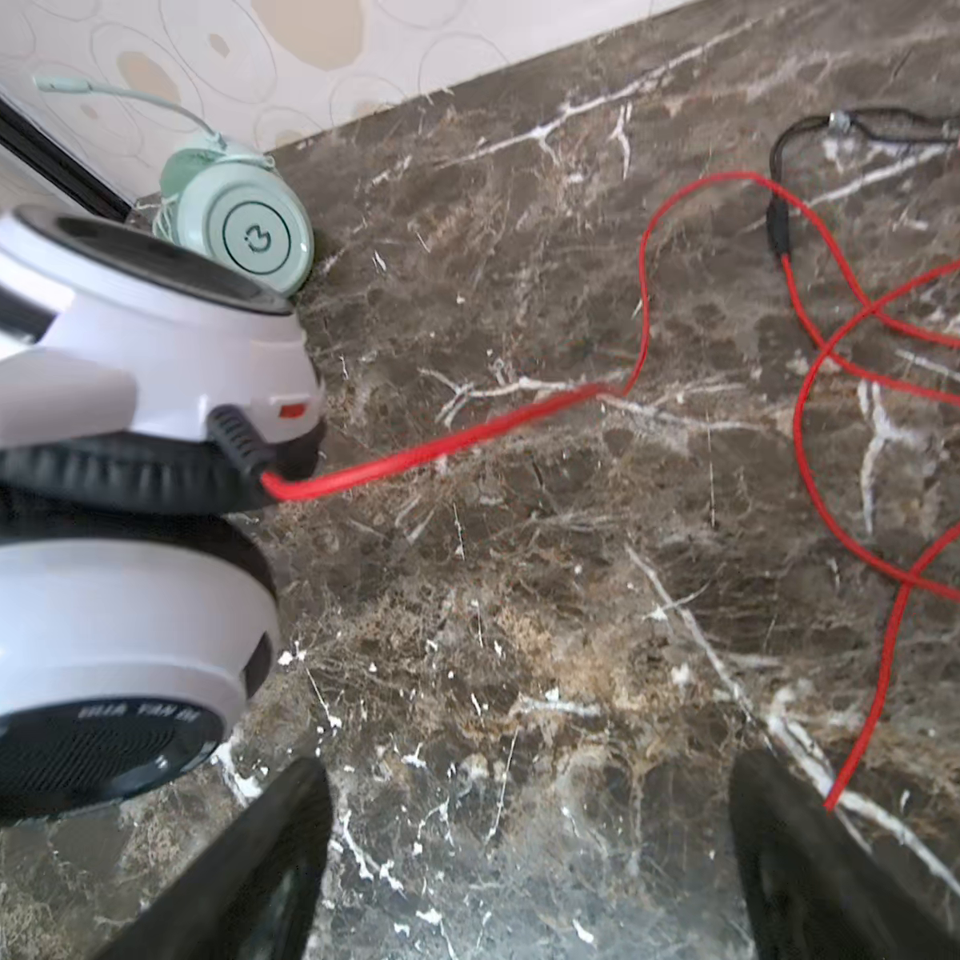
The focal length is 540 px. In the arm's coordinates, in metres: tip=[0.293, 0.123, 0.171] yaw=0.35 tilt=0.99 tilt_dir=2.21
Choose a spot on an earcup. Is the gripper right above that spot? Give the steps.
Earcup: at (60, 465)
Spot straight below the gripper: (679, 768)
Error right in the picture ≈ -0.100 m
Error up in the picture ≈ 0.061 m
Picture right, in the arm's axes = (cos(yaw), sin(yaw)) = (cos(0.35), sin(0.35)) = (0.939, 0.343)
Picture up, in the arm's axes = (-sin(yaw), cos(yaw)) = (-0.343, 0.939)
Move = error right * picture right + error up * picture up = -0.100 * (0.939, 0.343) + 0.061 * (-0.343, 0.939) = (-0.115, 0.023) m
Goal = tip + move = (0.293, 0.123) + (-0.115, 0.023) = (0.178, 0.146) m
Length of the move = sqrt((-0.115)^2 + 0.023^2) = 0.117 m
Lined up (within 0.02 m)? 0.117 >= 0.02, so no
